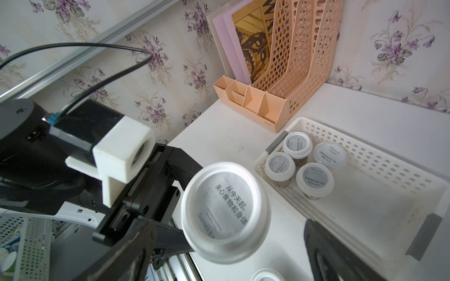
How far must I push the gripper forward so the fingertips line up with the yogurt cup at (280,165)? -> 0.265 m.
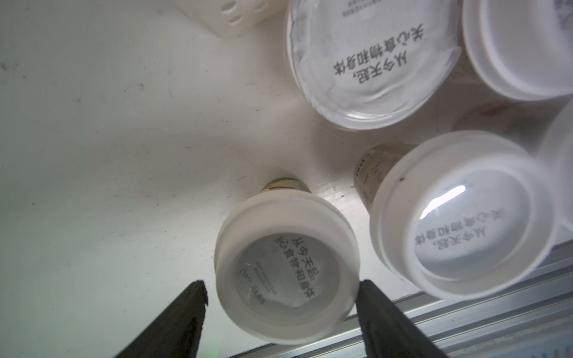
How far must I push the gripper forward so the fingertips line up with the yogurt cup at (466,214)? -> 0.012 m.
